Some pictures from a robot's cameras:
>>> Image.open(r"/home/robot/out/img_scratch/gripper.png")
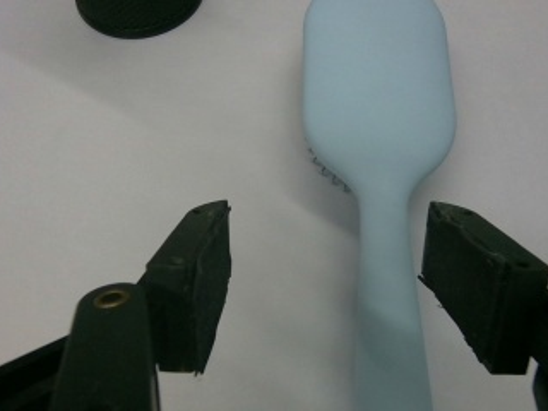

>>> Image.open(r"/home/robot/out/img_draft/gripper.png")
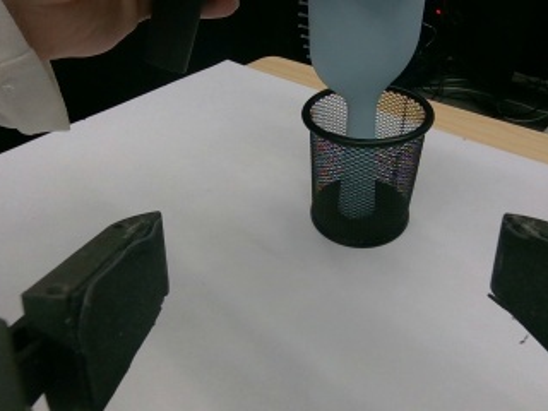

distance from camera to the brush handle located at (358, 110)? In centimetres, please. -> 24.4 cm
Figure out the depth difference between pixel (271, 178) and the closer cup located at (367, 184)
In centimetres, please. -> 11.6 cm
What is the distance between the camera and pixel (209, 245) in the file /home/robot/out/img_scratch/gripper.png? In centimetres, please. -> 7.9 cm
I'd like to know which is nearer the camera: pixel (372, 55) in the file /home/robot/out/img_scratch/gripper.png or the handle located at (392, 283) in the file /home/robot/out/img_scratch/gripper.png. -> the handle located at (392, 283) in the file /home/robot/out/img_scratch/gripper.png
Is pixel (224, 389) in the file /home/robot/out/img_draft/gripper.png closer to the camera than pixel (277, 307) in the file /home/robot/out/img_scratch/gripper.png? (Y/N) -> N
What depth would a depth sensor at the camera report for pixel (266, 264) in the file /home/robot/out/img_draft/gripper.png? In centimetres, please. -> 28.7 cm
